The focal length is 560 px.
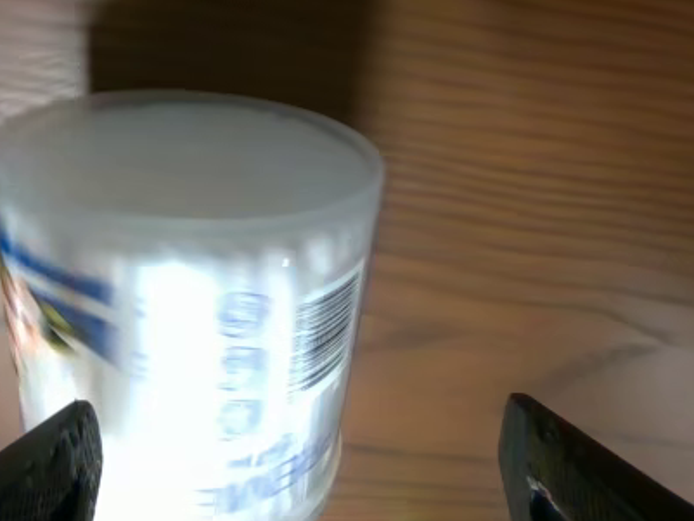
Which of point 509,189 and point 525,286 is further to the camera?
point 525,286

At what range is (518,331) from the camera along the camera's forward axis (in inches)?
7.99

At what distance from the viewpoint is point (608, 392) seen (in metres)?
0.23

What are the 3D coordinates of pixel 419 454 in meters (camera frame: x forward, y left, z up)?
(0.230, -0.028, -0.077)

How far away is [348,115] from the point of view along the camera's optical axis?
0.489ft

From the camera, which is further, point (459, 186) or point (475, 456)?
point (475, 456)

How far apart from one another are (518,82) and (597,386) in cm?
13.1

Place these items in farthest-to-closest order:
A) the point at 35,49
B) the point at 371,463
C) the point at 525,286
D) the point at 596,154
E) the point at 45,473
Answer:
the point at 371,463
the point at 525,286
the point at 596,154
the point at 35,49
the point at 45,473

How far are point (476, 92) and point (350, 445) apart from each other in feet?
0.45

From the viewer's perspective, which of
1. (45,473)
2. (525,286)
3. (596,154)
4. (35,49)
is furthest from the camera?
(525,286)

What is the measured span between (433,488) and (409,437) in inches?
1.45

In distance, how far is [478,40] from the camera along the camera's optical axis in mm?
145

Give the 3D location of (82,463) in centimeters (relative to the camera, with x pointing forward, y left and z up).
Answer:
(8.8, 4.3, -3.3)

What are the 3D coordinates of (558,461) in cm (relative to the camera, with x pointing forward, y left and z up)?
(8.1, -2.9, -2.8)

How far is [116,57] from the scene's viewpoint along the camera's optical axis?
130mm

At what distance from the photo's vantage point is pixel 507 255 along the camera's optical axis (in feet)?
0.60

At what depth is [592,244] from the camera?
188 millimetres

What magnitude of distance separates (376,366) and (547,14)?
0.12 m

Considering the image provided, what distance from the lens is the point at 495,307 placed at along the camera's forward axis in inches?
7.68

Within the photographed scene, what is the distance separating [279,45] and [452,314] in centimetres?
10.5

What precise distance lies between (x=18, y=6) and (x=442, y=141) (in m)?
0.11

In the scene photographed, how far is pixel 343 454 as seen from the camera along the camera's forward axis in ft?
0.73

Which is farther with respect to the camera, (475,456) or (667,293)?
(475,456)
